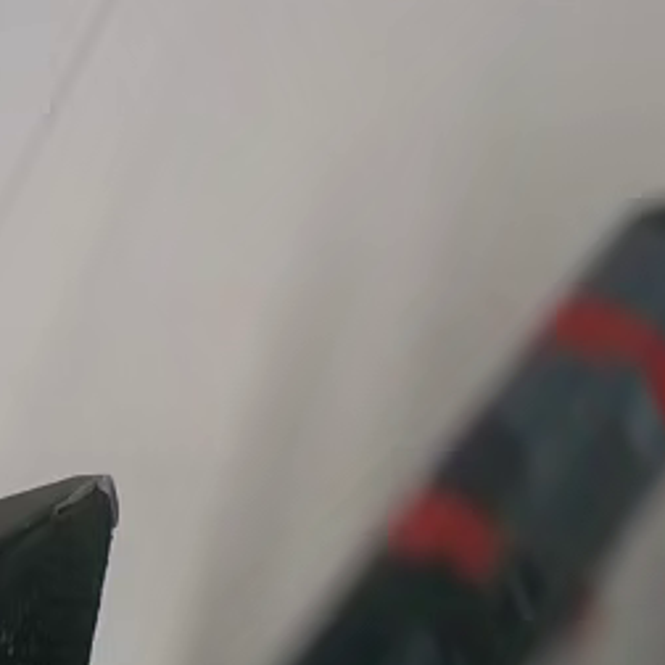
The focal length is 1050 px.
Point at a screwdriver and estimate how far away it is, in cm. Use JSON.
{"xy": [484, 566], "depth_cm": 13.7}
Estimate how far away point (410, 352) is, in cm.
22.5
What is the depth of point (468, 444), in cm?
15.2
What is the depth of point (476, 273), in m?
0.228
